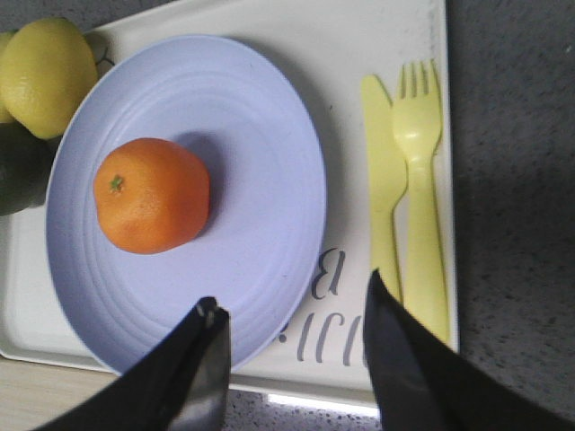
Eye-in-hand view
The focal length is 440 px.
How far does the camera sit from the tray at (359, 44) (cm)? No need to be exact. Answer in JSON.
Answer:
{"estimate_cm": 27}
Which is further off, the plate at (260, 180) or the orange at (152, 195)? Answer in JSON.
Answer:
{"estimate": "plate"}
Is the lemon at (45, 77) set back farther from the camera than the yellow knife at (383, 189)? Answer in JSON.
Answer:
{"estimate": true}
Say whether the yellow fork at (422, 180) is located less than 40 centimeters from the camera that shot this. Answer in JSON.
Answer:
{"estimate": true}
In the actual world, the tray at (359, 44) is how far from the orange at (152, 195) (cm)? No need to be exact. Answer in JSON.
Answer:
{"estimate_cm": 15}
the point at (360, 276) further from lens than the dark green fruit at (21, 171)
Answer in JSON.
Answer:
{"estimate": false}
